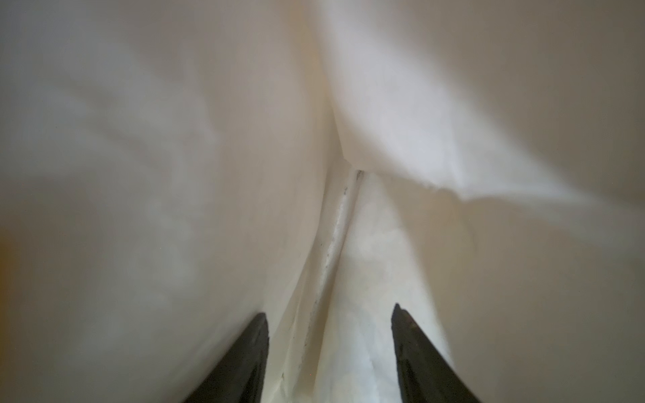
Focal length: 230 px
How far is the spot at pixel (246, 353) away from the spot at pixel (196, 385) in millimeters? 35 millimeters.
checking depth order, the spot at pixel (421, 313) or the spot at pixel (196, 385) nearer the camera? The spot at pixel (196, 385).
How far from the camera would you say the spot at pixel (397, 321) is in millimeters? 89 millimeters.
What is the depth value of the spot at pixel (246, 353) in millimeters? 71 millimeters.
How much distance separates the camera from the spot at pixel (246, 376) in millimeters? 71 millimeters.
